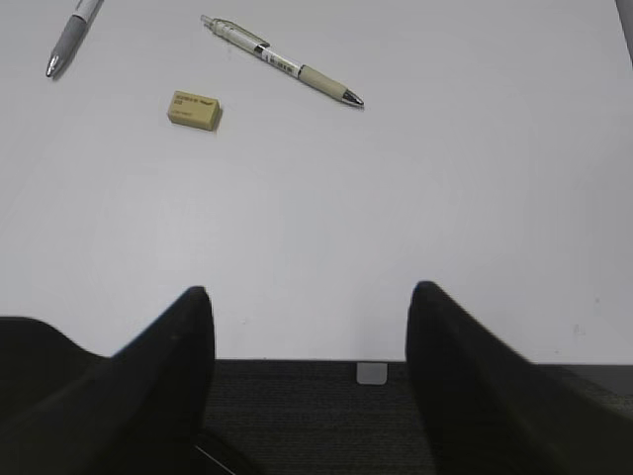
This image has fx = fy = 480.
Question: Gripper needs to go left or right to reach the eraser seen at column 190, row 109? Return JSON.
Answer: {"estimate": "left"}

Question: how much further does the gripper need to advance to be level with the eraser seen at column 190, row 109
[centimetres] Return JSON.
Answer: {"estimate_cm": 25.3}

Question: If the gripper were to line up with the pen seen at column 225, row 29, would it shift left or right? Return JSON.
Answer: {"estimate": "left"}

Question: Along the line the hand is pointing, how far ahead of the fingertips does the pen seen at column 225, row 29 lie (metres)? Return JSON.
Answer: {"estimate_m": 0.308}

